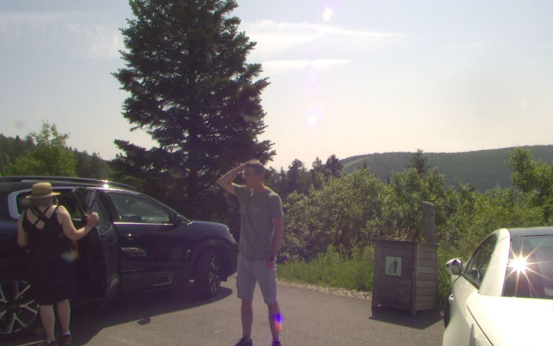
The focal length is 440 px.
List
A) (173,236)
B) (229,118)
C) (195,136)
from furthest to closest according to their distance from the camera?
(229,118)
(195,136)
(173,236)

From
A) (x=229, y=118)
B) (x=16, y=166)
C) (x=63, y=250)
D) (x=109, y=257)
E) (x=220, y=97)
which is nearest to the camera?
(x=63, y=250)

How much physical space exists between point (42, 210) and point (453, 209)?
18820 millimetres

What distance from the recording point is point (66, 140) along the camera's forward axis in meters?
19.8

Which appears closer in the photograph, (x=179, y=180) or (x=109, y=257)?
(x=109, y=257)

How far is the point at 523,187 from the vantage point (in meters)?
15.4

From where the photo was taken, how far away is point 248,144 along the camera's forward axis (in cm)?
1555

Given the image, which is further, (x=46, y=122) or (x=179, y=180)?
(x=46, y=122)

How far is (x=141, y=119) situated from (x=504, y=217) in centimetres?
1207

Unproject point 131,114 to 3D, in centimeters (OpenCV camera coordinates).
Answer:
(-539, -208, 1680)

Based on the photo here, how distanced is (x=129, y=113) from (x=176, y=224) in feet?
36.8

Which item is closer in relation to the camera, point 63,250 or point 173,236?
point 63,250

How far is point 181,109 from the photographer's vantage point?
15.5 metres

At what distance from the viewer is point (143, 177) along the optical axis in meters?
15.4

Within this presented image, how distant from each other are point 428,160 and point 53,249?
25144 mm

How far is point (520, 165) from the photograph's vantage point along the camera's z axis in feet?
49.6

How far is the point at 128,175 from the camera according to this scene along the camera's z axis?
15327 millimetres

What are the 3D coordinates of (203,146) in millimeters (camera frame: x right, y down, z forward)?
(-2370, -829, 14548)

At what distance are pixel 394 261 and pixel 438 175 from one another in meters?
16.3

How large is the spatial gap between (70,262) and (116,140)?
42.7ft

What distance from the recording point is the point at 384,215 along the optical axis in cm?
1912

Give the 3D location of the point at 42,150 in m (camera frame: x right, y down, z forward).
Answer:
(-10.12, -0.93, 19.55)

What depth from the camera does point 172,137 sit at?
587 inches
